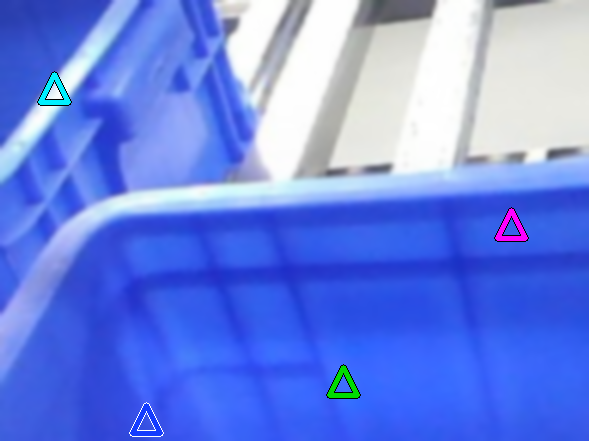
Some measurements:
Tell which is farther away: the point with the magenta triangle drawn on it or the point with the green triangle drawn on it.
The point with the green triangle drawn on it.
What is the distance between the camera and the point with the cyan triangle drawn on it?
The point with the cyan triangle drawn on it sits about 517 millimeters away.
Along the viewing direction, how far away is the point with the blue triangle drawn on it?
That's 437 millimeters.
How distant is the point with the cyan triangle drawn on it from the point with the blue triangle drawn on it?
Roughly 170 millimeters in a straight line.
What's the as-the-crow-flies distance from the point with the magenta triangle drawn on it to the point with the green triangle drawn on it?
roughly 106 millimeters
